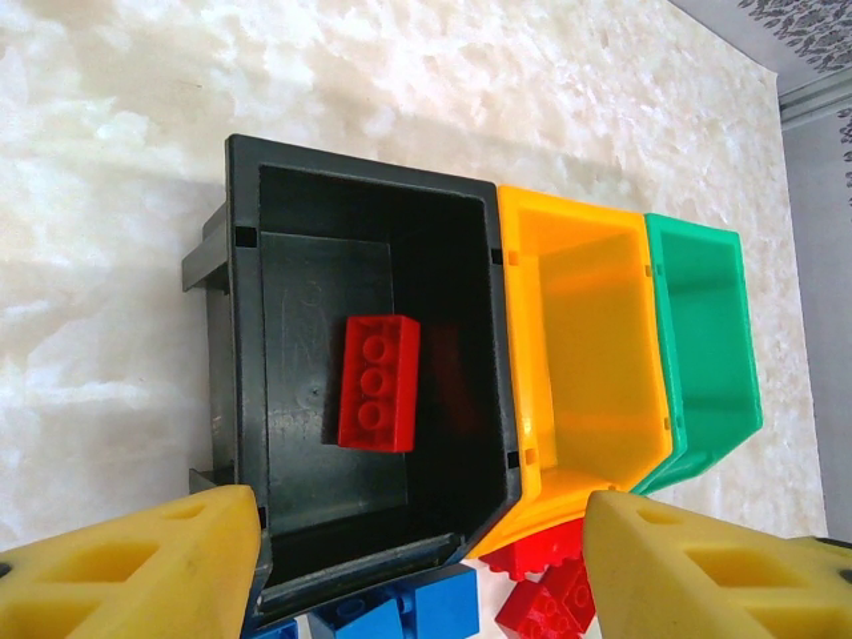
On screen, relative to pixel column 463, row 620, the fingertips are higher.
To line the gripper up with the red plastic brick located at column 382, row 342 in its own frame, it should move 2 centimeters left and 5 centimeters down.
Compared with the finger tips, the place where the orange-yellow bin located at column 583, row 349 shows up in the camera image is higher.
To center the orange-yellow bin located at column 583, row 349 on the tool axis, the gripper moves 10 centimeters right and 9 centimeters down.
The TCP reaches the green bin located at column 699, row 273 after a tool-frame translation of 20 centimeters right, 6 centimeters down and 29 centimeters forward.
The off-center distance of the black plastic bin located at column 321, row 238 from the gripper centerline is 5 centimeters left.
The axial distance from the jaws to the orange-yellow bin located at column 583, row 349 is 22 centimeters.
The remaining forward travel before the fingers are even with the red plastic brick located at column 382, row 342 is 15 centimeters.
